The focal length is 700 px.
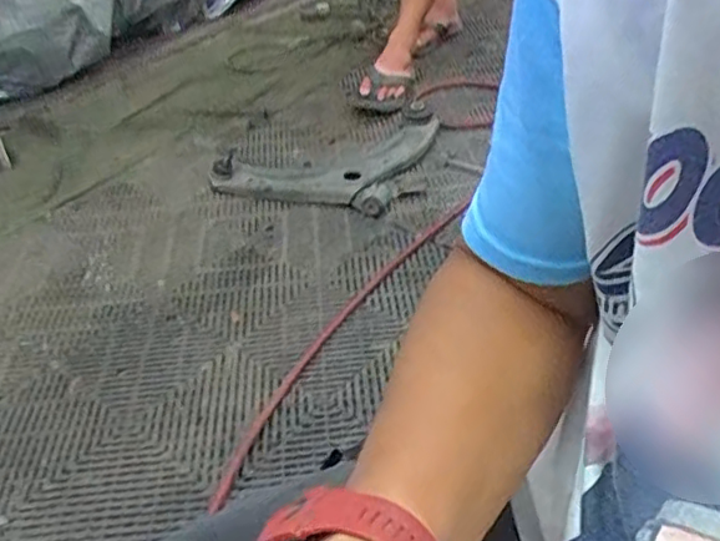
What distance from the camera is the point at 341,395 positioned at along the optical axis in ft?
3.342

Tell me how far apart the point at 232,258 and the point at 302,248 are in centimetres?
12.9

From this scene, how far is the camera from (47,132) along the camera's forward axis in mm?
1775

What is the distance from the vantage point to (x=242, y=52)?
2.001 metres

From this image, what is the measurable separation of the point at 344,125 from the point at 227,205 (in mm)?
405

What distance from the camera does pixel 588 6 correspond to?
0.864 ft

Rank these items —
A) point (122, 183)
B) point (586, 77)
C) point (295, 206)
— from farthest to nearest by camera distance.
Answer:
point (122, 183) > point (295, 206) > point (586, 77)

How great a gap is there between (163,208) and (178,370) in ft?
1.533

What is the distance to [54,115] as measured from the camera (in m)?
1.811

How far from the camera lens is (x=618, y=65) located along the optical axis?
0.885ft

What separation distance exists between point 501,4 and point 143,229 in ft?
4.514

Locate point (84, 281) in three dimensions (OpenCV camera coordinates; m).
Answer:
(-0.501, 0.019, 1.278)

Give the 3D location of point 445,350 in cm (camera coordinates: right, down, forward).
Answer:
(4.3, 4.1, 35.8)

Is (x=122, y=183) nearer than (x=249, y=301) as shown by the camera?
No

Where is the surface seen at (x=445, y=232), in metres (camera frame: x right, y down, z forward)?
(0.154, -0.069, 1.273)

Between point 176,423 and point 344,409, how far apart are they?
0.242 metres

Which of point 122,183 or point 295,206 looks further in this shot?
point 122,183

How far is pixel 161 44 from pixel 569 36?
74.68 inches

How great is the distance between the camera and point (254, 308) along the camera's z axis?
118.2 cm

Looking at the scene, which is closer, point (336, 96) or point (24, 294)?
point (24, 294)

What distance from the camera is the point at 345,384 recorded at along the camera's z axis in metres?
1.036

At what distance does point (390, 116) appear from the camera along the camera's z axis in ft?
5.338

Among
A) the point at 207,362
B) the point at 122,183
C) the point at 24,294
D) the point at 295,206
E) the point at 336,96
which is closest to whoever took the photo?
the point at 207,362
